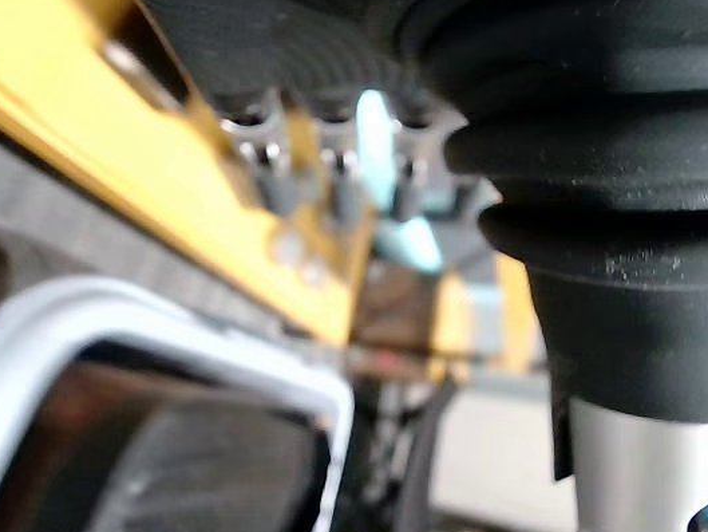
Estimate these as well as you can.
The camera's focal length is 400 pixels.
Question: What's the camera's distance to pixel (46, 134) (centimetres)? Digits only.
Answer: 40.7

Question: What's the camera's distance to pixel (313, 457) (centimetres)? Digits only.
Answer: 32.0

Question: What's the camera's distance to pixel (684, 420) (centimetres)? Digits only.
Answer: 7.9

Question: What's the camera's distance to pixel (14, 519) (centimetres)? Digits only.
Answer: 13.2

